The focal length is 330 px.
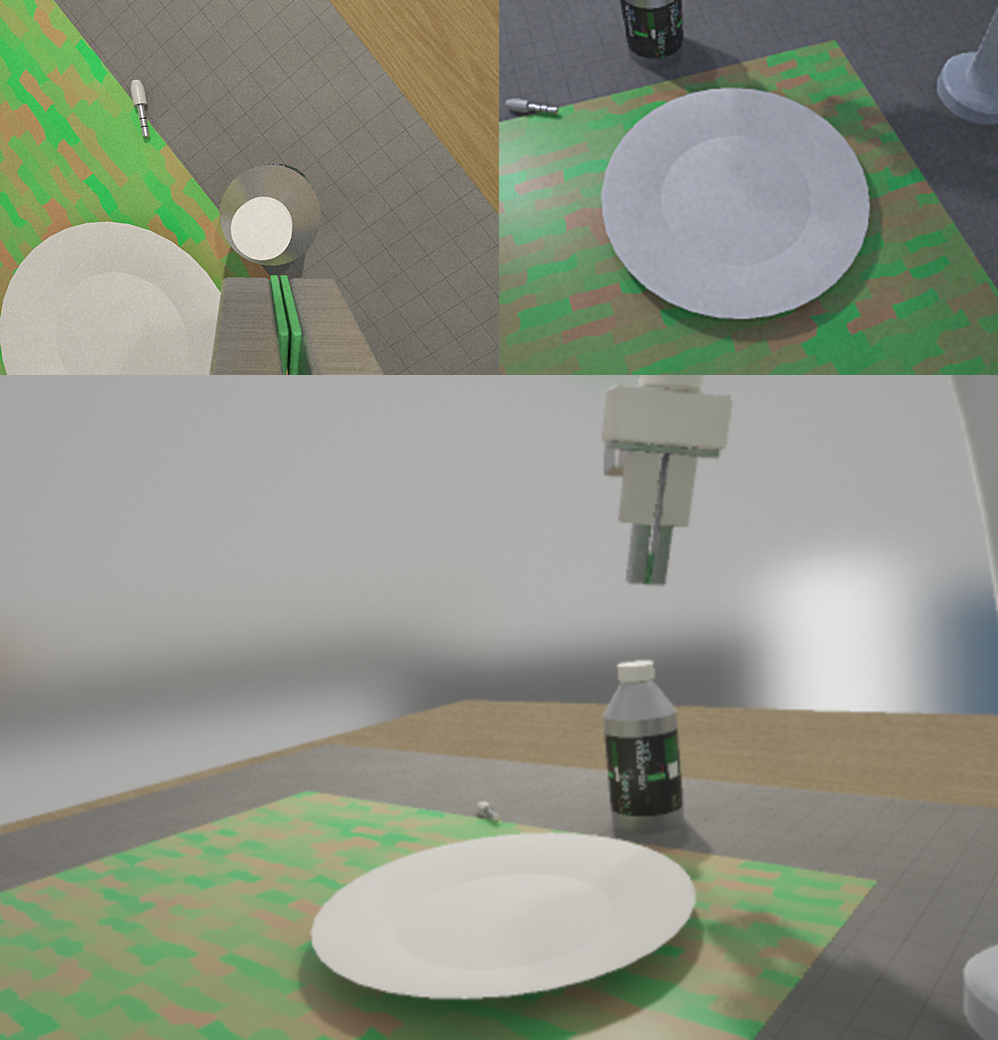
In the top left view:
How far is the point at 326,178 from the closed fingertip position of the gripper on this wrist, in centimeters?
21.0

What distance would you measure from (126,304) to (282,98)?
0.248 meters

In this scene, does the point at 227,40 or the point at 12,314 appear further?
the point at 12,314

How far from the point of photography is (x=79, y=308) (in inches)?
13.17

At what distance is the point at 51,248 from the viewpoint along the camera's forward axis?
0.321m

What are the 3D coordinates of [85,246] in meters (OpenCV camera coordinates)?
(-0.158, 0.057, 0.318)

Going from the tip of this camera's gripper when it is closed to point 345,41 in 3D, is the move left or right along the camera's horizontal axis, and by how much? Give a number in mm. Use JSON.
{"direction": "right", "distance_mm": 73}

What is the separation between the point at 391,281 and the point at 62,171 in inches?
13.01

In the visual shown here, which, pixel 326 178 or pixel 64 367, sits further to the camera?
pixel 64 367

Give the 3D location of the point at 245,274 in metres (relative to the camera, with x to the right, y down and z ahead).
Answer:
(-0.004, 0.081, 0.310)

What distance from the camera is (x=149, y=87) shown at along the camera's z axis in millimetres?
310

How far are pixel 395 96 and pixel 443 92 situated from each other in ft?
2.894

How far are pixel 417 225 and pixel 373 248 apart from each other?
43 millimetres

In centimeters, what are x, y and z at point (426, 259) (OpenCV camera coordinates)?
(15.3, 6.2, 28.5)

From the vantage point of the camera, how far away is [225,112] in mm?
301

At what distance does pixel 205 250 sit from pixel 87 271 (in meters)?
0.123

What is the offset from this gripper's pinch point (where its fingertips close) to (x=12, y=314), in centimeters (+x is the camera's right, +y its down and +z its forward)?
(-24.8, 9.7, 23.9)

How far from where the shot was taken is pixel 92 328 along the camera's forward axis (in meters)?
0.334

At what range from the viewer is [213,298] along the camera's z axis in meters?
0.299

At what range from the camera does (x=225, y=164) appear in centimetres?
30.5

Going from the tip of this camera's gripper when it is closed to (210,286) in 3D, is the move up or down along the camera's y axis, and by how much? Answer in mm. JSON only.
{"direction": "down", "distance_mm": 58}

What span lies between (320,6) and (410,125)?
5.00 inches

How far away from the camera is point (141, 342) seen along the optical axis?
32.7cm

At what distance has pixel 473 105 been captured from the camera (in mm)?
988
